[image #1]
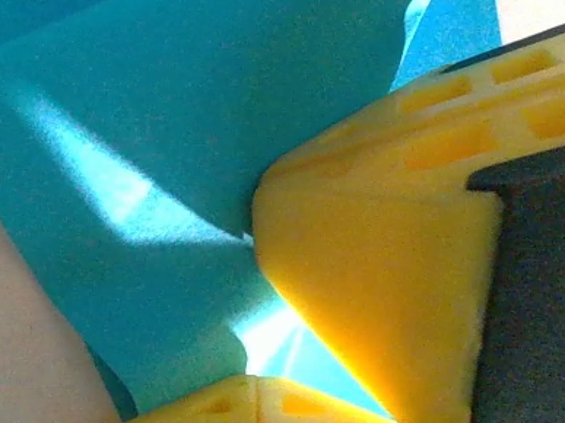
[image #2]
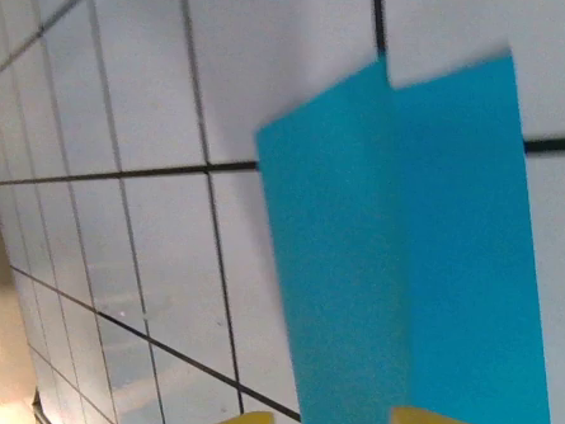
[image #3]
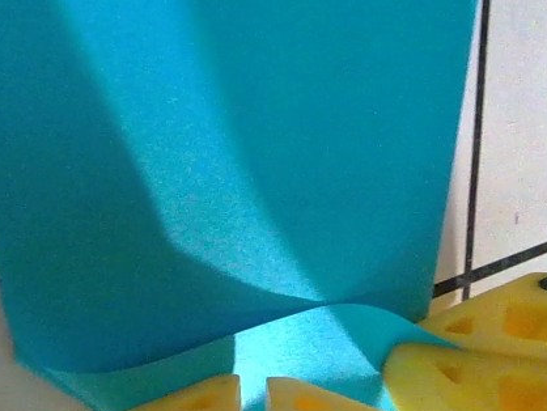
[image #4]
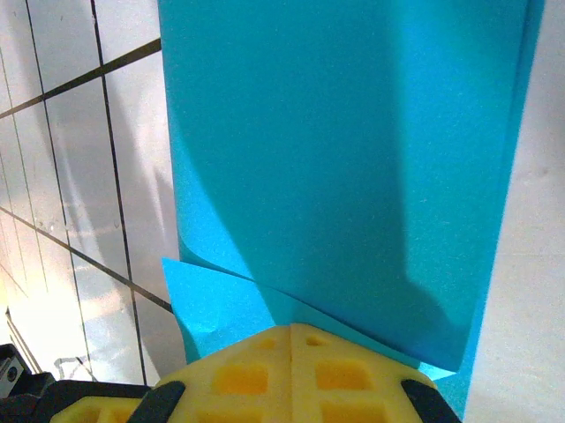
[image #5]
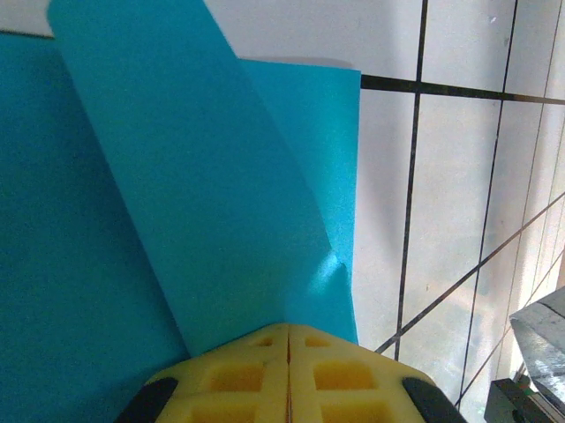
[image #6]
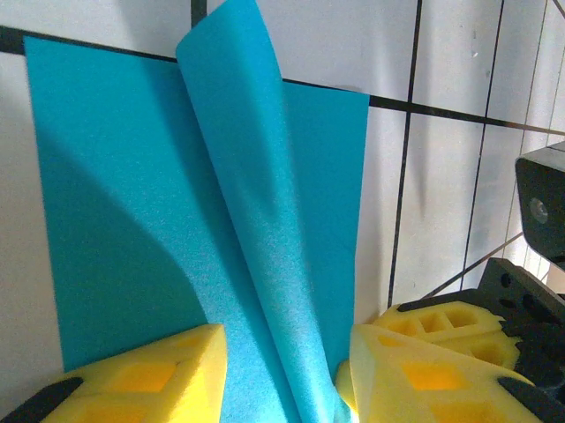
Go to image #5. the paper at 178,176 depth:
6.2 cm.
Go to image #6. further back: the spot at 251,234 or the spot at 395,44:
The spot at 395,44.
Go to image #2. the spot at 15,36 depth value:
41.5 cm.
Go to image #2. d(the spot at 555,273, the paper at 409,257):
4.0 cm.
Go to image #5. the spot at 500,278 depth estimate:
26.0 cm.
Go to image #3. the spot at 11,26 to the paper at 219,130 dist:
3.5 cm.
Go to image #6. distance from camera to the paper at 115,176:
7.0 cm.
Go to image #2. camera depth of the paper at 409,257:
13.7 cm.
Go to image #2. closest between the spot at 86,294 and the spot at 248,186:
The spot at 248,186.
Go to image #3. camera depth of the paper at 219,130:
8.7 cm.
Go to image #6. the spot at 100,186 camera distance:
6.8 cm.
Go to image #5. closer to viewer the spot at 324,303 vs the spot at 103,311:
The spot at 103,311.
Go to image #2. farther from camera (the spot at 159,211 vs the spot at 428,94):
The spot at 159,211.
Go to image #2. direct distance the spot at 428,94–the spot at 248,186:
8.8 cm.
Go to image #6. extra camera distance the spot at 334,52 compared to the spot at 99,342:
3.5 cm.
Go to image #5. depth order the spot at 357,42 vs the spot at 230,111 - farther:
The spot at 357,42.
